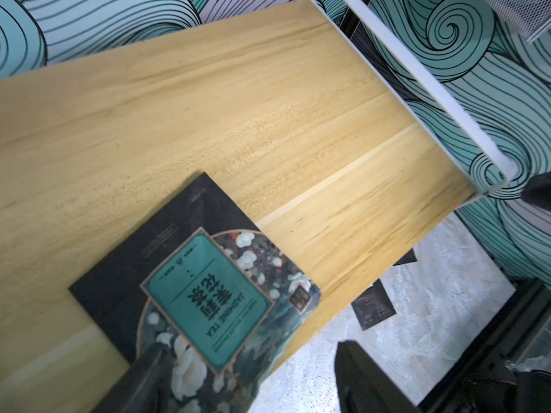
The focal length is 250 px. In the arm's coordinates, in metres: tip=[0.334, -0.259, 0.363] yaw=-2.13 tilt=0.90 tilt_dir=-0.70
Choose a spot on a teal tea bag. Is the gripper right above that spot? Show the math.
Teal tea bag: pixel (210, 293)
Where the gripper would land: (246, 350)
Offset right in the image ≈ -0.017 m
Offset up in the image ≈ 0.022 m
Image right, in the arm's axes = (cos(yaw), sin(yaw)) = (cos(-2.13), sin(-2.13)) = (-0.531, -0.848)
Image up, in the arm's axes = (-sin(yaw), cos(yaw)) = (0.848, -0.531)
Move = offset right × image right + offset up × image up = -0.017 × (-0.531, -0.848) + 0.022 × (0.848, -0.531) = (0.028, 0.003) m
New position = tip + move = (0.334, -0.259) + (0.028, 0.003) = (0.362, -0.256) m
Length of the move = √(0.028² + 0.003²) = 0.028 m
Lined up (within 0.02 m)? 0.028 ≥ 0.02, so no
